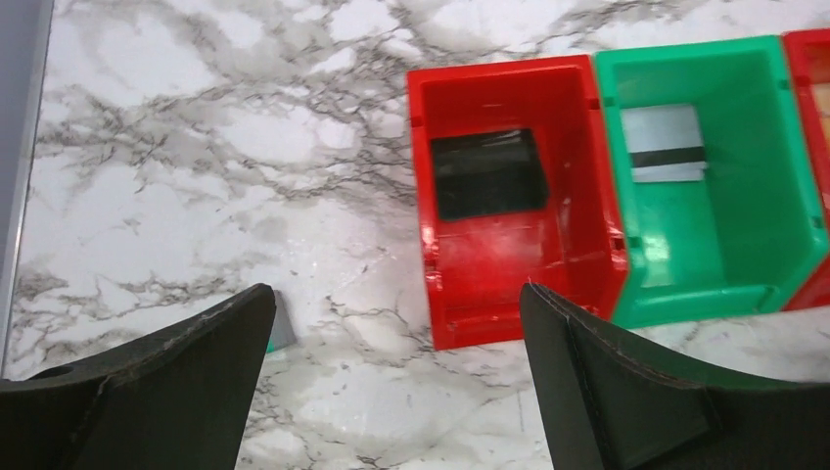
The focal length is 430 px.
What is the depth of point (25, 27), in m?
0.359
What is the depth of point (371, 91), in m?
0.347
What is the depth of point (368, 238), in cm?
33.0
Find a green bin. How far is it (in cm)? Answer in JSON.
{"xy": [724, 229], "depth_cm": 31.8}
